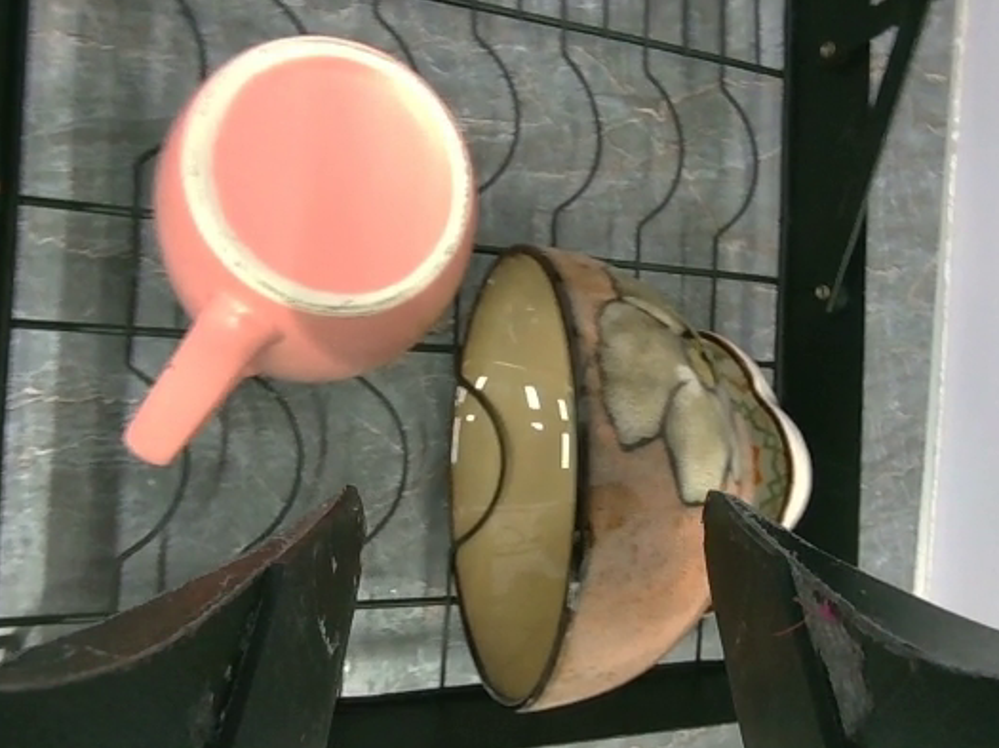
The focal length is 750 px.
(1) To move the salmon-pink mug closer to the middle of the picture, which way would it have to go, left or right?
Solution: right
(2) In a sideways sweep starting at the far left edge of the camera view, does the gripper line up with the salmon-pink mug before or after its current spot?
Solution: before
